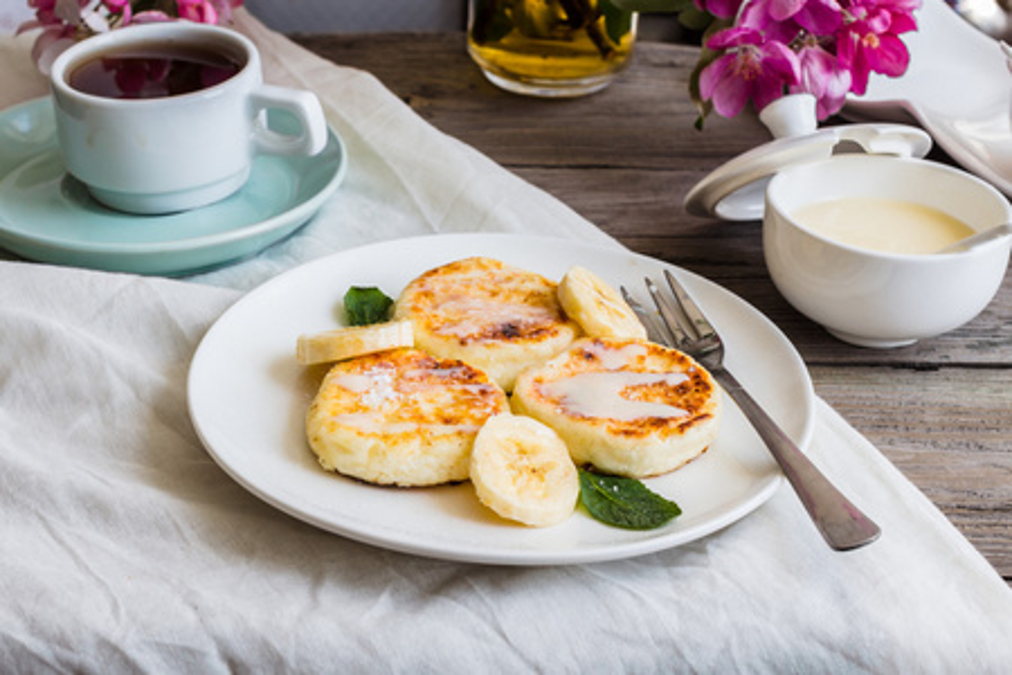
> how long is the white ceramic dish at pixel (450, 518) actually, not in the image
22.3 centimeters
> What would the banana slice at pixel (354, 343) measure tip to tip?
4.3 centimeters
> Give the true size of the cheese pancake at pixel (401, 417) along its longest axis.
7.0 centimeters
